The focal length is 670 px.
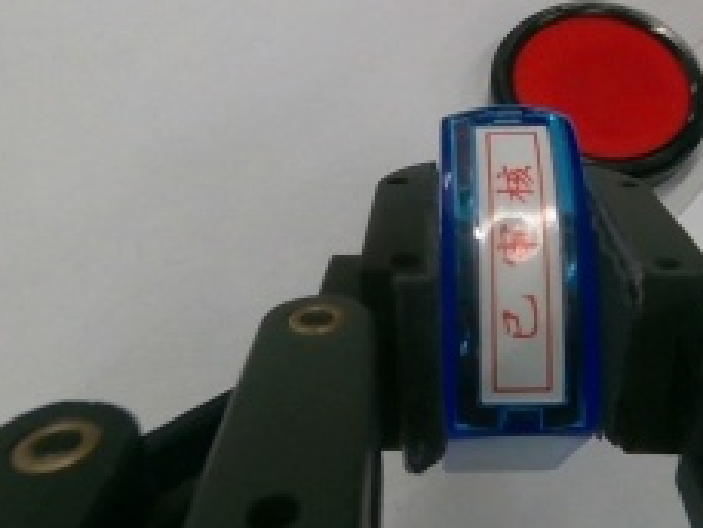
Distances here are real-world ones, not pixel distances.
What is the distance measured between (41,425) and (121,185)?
151mm

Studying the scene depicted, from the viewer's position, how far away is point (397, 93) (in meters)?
0.217

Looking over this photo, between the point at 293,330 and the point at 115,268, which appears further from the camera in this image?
the point at 115,268

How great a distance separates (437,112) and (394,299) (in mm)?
138

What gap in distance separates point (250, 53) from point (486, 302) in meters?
0.159

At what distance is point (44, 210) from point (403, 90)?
4.42 inches

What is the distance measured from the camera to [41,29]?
23.9cm

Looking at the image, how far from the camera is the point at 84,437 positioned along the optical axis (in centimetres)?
6.7

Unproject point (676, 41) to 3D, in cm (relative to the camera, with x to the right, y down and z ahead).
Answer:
(10.5, -7.2, 20.3)

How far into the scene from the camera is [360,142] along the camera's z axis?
21.0 cm

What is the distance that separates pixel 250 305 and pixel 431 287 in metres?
0.110

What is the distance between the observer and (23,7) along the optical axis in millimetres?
244

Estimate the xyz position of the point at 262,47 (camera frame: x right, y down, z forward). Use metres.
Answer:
(-0.028, -0.071, 0.229)

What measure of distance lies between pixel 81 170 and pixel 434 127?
106mm

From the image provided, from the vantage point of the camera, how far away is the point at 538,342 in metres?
0.095

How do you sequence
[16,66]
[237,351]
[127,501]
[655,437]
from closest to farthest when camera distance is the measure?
1. [127,501]
2. [655,437]
3. [237,351]
4. [16,66]

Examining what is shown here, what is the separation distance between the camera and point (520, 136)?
0.108 metres

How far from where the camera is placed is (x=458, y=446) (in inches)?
3.97

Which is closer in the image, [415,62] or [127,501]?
[127,501]

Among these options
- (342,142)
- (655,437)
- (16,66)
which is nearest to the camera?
(655,437)

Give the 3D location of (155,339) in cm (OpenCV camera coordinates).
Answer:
(-5.1, 2.0, 18.8)

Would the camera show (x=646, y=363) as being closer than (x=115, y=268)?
Yes

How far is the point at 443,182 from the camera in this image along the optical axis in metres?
0.108
